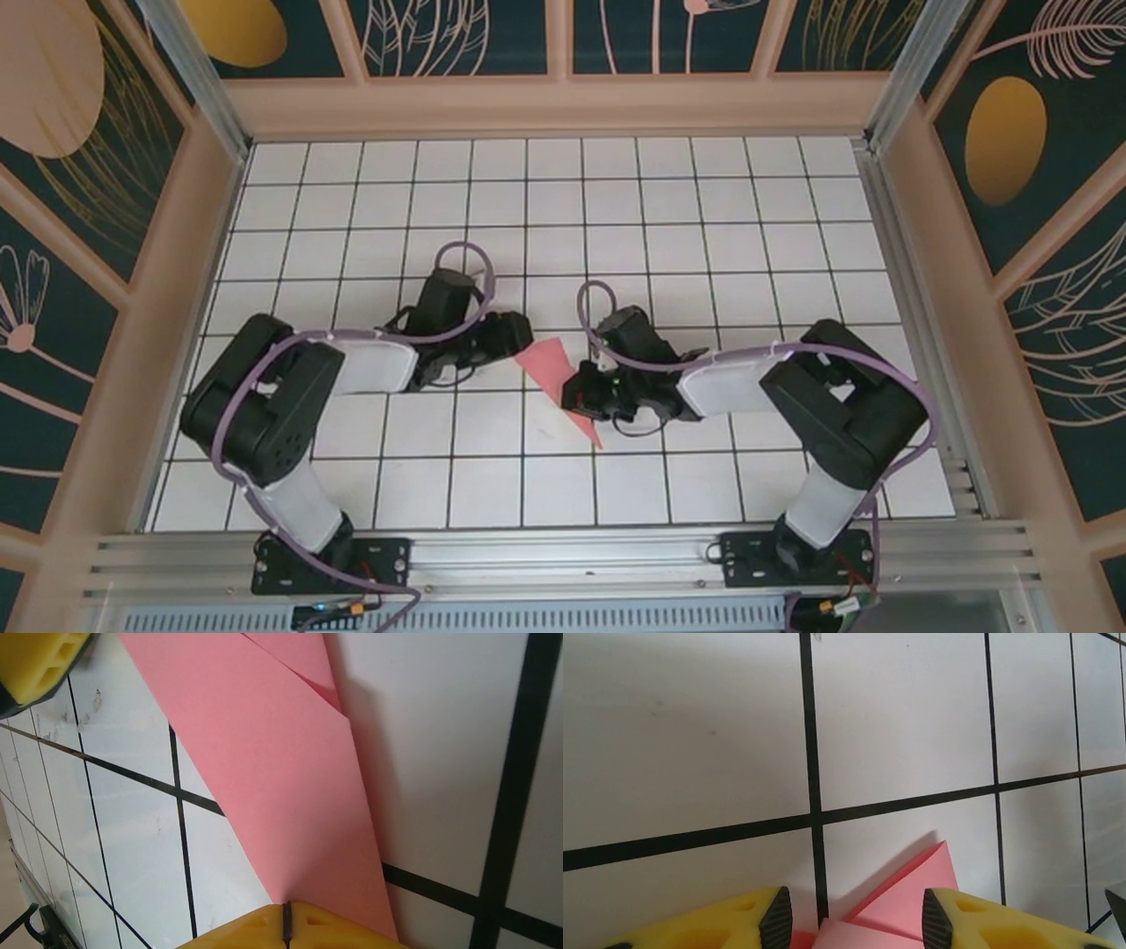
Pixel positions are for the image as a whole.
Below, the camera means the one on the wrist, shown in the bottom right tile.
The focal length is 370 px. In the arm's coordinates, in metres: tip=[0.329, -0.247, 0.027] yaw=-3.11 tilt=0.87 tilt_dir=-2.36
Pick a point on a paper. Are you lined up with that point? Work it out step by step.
Paper: at (881, 941)
Where the gripper would land if it went straight down: (813, 890)
Error right in the picture ≈ 0.022 m
Error up in the picture ≈ -0.019 m
Picture right, in the arm's axes = (cos(yaw), sin(yaw)) = (cos(-3.11), sin(-3.11)) = (-1.000, -0.032)
Picture up, in the arm's axes = (-sin(yaw), cos(yaw)) = (0.032, -1.000)
Move = error right × picture right + error up × picture up = 0.022 × (-1.000, -0.032) + (-0.019) × (0.032, -1.000) = (-0.023, 0.018) m
Target = tip + move = (0.329, -0.247) + (-0.023, 0.018) = (0.306, -0.229) m
Distance to move = √((-0.023)² + 0.018²) = 0.029 m
Lined up (within 0.02 m)? 0.029 ≥ 0.02, so no
